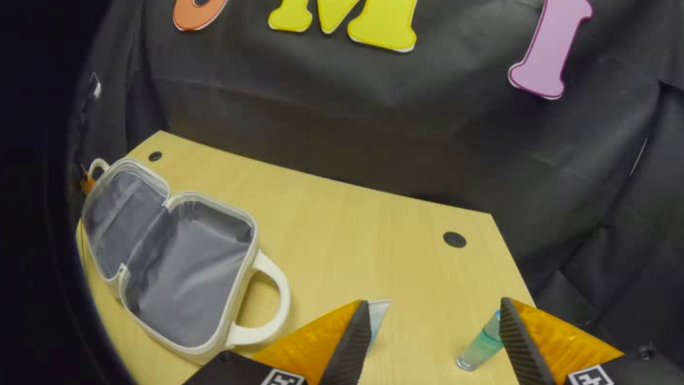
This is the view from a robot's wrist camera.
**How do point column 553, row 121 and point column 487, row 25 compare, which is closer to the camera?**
For point column 553, row 121 versus point column 487, row 25, closer to the camera is point column 487, row 25.

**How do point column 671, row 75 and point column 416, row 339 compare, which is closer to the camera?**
For point column 671, row 75 versus point column 416, row 339, closer to the camera is point column 416, row 339.

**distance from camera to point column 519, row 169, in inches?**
In this image, the depth of point column 519, row 169 is roughly 28.7 inches.

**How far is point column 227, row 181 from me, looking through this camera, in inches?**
In this image, the depth of point column 227, row 181 is roughly 28.7 inches.

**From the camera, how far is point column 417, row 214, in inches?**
Looking through the camera, point column 417, row 214 is about 29.9 inches away.

